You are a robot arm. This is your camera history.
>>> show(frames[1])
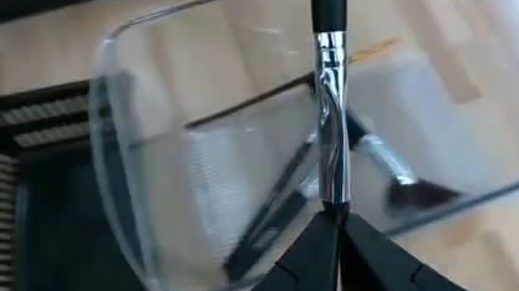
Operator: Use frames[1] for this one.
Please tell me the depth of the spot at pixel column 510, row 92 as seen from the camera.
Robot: It's about 303 mm away.
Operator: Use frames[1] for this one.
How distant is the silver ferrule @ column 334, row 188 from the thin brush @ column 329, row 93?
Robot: Around 24 mm, point to point.
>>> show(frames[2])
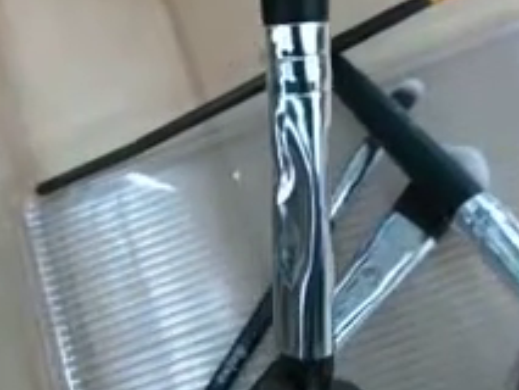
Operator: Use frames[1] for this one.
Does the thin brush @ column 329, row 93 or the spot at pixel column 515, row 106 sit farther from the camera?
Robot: Farther: the spot at pixel column 515, row 106
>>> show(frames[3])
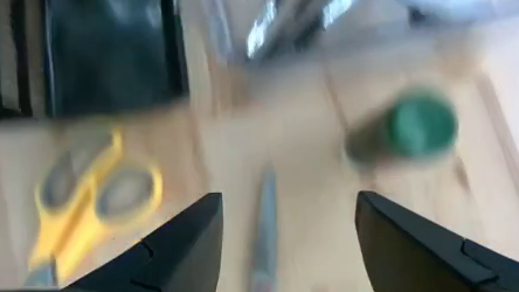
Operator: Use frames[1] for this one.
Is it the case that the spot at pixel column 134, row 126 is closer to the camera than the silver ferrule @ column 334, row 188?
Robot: no
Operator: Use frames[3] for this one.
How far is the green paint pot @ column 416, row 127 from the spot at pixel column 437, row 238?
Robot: 105 mm or so.
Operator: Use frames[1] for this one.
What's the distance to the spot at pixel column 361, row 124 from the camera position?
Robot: Close to 272 mm.
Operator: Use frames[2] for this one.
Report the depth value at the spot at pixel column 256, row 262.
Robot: Around 231 mm.
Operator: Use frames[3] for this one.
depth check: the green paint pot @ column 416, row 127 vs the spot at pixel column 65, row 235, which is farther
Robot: The farther one is the spot at pixel column 65, row 235.
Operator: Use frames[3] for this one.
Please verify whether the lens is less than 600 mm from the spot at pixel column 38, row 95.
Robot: yes
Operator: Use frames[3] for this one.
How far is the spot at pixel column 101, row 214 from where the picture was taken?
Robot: 244 mm, roughly.
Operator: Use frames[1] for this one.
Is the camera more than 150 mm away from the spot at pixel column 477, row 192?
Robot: yes
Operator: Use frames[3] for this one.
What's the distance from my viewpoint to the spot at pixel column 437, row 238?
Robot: It's about 74 mm away.
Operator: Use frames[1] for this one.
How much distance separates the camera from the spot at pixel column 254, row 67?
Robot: Somewhere near 332 mm.
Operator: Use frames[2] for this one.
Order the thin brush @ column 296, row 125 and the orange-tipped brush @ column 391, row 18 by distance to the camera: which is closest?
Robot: The thin brush is closer.
